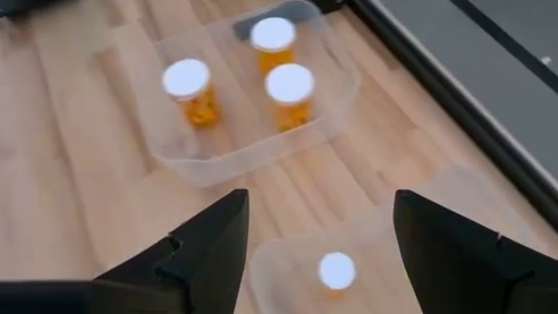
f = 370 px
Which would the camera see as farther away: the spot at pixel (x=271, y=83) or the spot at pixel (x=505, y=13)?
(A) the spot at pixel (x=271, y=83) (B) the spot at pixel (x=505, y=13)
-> (B) the spot at pixel (x=505, y=13)
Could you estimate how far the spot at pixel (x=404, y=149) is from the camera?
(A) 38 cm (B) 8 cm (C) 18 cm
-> (A) 38 cm
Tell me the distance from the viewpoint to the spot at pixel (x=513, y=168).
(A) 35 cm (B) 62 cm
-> (A) 35 cm
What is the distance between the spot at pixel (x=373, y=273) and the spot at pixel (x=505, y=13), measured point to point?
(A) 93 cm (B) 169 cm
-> (B) 169 cm
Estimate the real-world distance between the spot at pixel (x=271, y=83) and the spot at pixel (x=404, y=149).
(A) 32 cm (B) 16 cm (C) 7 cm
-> (B) 16 cm
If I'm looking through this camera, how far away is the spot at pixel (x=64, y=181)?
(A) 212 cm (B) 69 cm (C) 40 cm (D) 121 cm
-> (C) 40 cm
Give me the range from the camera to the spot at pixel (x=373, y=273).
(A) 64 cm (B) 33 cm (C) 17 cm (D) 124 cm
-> (B) 33 cm
